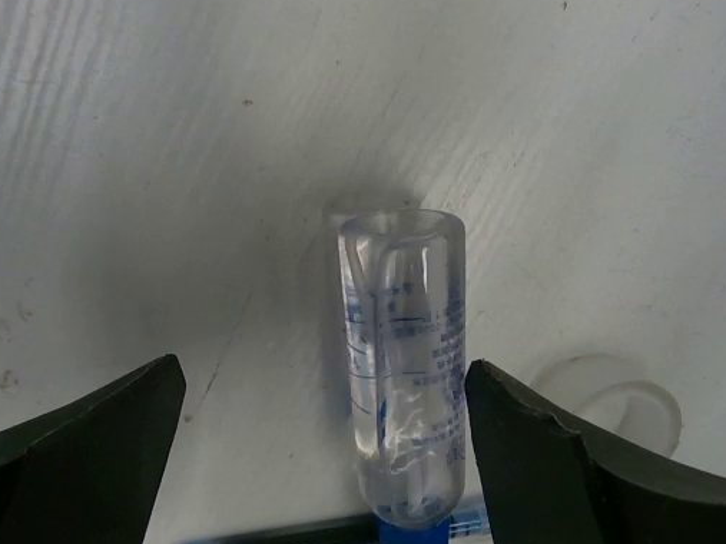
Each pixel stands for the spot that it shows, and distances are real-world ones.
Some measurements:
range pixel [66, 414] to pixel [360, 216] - 3.4 in
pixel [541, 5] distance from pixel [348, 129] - 2.3 in
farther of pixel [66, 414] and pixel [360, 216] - Pixel [360, 216]
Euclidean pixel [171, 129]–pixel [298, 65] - 1.3 in
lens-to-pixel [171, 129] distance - 5.3 in
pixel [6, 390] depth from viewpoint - 5.7 in
